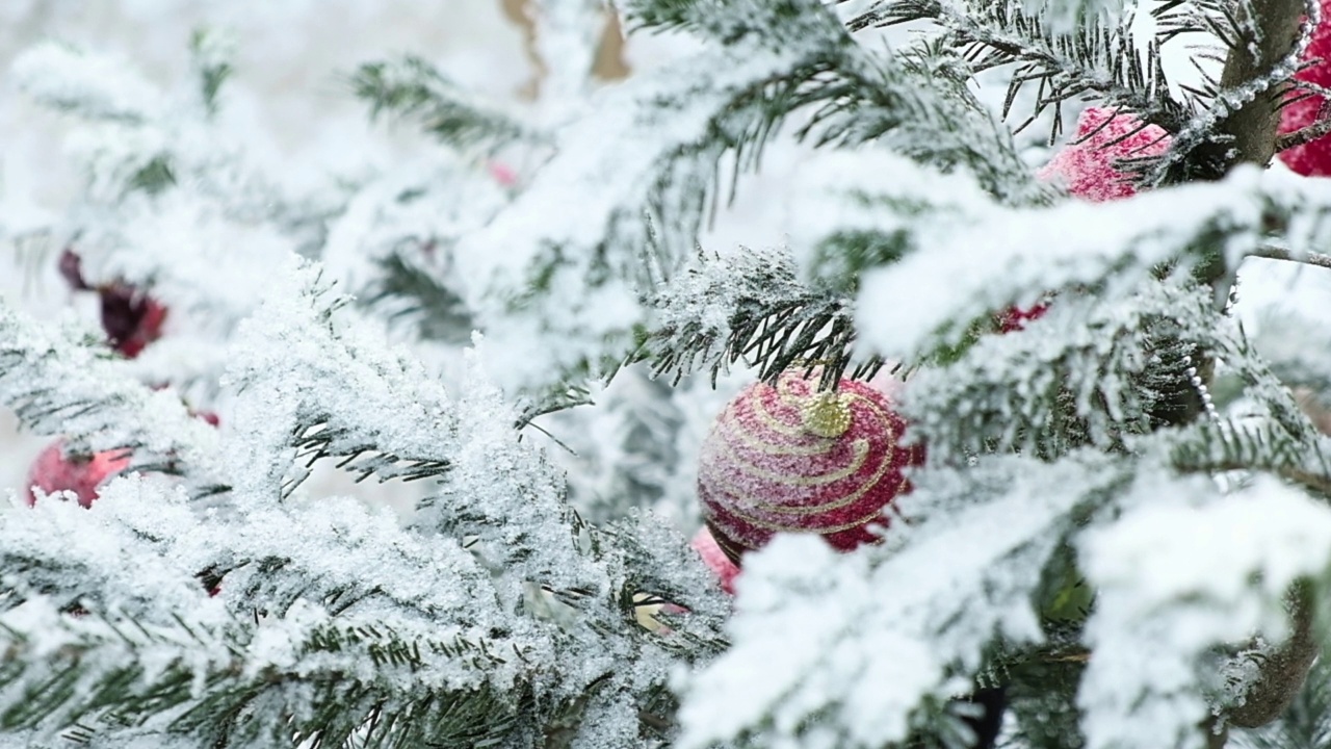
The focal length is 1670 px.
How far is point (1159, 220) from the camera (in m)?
0.44
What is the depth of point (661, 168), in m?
0.47
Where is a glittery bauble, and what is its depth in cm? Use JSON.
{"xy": [802, 464], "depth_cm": 66.6}
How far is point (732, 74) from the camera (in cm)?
47.1
